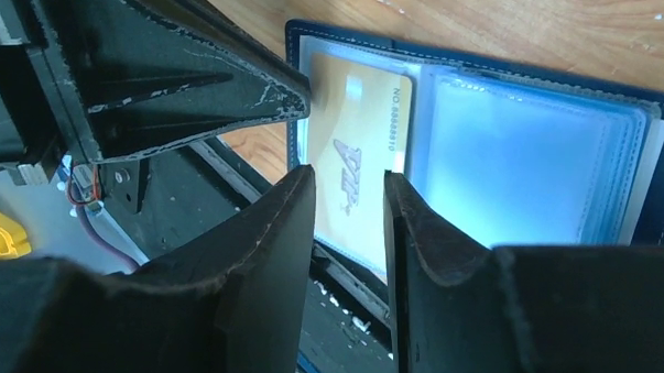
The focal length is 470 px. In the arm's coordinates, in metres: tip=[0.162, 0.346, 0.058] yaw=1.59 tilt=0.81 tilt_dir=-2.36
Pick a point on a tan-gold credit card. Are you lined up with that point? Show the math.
Tan-gold credit card: pixel (362, 95)
Where the gripper would land if lowered vertically: (409, 143)
Offset right in the picture: about -0.023 m
Offset up in the picture: about 0.014 m
Picture right, in the arm's axes = (cos(yaw), sin(yaw)) = (cos(1.59), sin(1.59)) = (-0.019, 1.000)
Picture up, in the arm's axes = (-sin(yaw), cos(yaw)) = (-1.000, -0.019)
Move = offset right * picture right + offset up * picture up = -0.023 * (-0.019, 1.000) + 0.014 * (-1.000, -0.019) = (-0.014, -0.023) m
New position = tip + move = (0.162, 0.346) + (-0.014, -0.023) = (0.148, 0.323) m
Distance to move = sqrt((-0.014)^2 + (-0.023)^2) = 0.027 m
Lined up (within 0.02 m)? 0.027 >= 0.02, so no
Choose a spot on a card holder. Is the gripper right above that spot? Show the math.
Card holder: pixel (599, 140)
Where the gripper would land if lowered vertically: (409, 143)
Offset right in the picture: about 0.064 m
Offset up in the picture: about 0.015 m
Picture right, in the arm's axes = (cos(yaw), sin(yaw)) = (cos(1.59), sin(1.59)) = (-0.019, 1.000)
Picture up, in the arm's axes = (-sin(yaw), cos(yaw)) = (-1.000, -0.019)
Move = offset right * picture right + offset up * picture up = 0.064 * (-0.019, 1.000) + 0.015 * (-1.000, -0.019) = (-0.016, 0.064) m
New position = tip + move = (0.162, 0.346) + (-0.016, 0.064) = (0.146, 0.410) m
Distance to move = sqrt((-0.016)^2 + 0.064^2) = 0.066 m
Lined up (within 0.02 m)? 0.066 >= 0.02, so no
